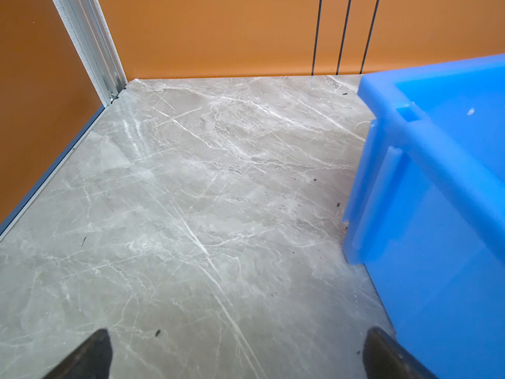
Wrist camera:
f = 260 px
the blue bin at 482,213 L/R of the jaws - Right.
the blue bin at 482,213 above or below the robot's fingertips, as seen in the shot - Above.
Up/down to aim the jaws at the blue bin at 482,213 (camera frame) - Up.
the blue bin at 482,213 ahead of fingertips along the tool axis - 0.2 in.
